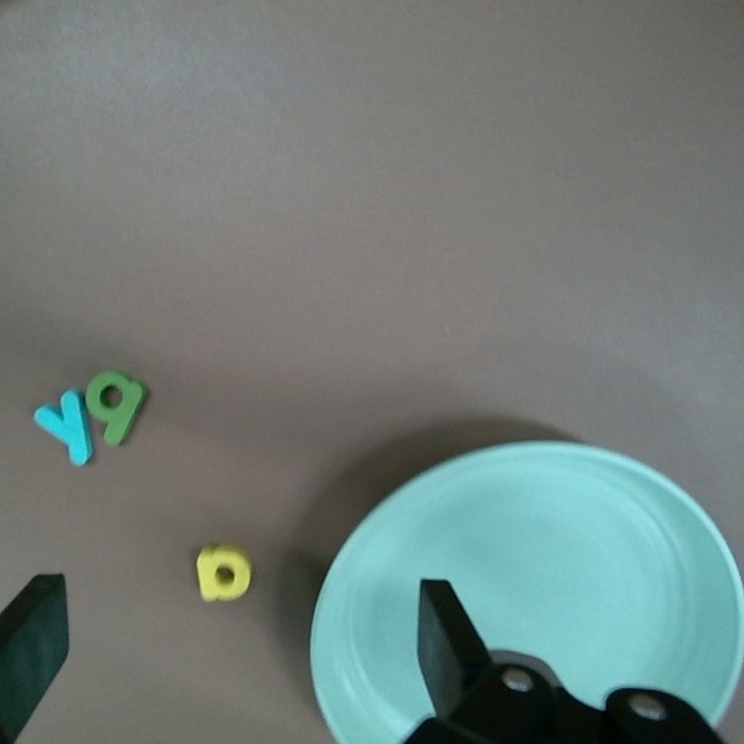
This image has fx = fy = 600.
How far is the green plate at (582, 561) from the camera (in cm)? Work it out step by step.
Physical size ≈ 18.8 cm
Edge pixels: (318, 602), (738, 575)
Size in pixels = √((738 - 318)² + (602 - 575)²) = 421 px
Depth = focal length · physical size / size in pixels = 600 · 18.8 / 421 = 26.8 cm
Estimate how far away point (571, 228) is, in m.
0.264
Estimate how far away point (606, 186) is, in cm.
26.0
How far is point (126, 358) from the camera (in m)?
0.281
